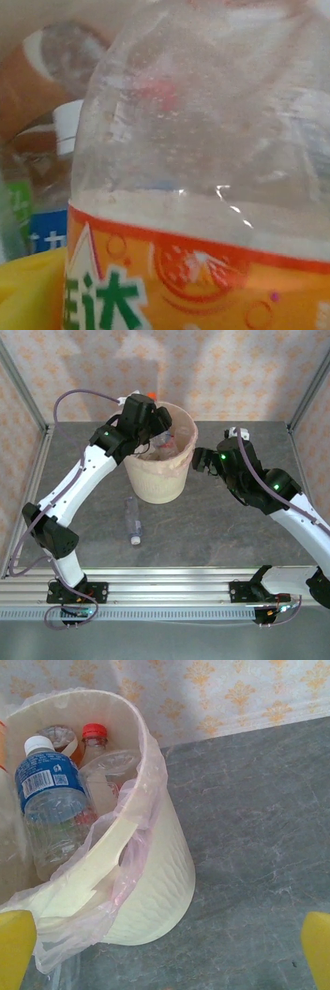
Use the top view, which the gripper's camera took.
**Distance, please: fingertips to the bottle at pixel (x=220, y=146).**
0.039 m

